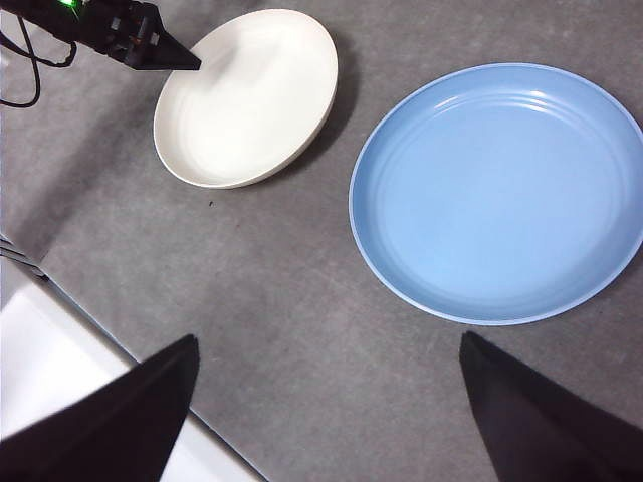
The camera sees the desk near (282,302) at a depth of 36.8 cm.
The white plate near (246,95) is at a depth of 46.1 cm.
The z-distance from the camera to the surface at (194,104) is 48.1 cm.
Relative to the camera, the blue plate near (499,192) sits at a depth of 33.2 cm.
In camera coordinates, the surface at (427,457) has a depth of 29.1 cm.
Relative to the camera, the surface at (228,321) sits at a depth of 37.9 cm.
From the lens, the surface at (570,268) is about 29.5 cm away.
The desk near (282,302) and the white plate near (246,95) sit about 22.3 cm from each other.
